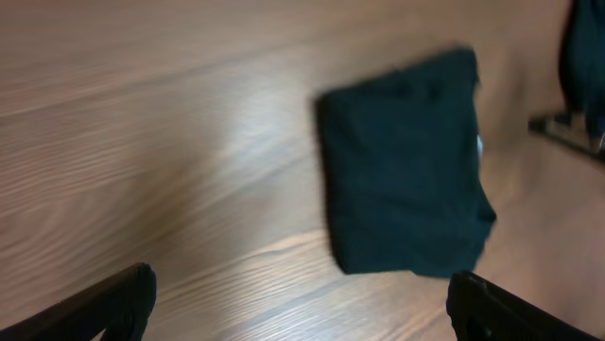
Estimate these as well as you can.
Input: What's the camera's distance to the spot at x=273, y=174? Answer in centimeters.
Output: ~35 centimeters.
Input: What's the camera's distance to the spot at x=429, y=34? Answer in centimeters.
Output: ~39 centimeters.
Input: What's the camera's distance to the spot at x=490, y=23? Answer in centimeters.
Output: ~41 centimeters.
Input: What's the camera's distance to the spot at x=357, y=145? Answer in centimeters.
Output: ~35 centimeters.
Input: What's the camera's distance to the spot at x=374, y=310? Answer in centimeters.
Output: ~39 centimeters.
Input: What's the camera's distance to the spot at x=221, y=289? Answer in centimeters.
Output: ~34 centimeters.
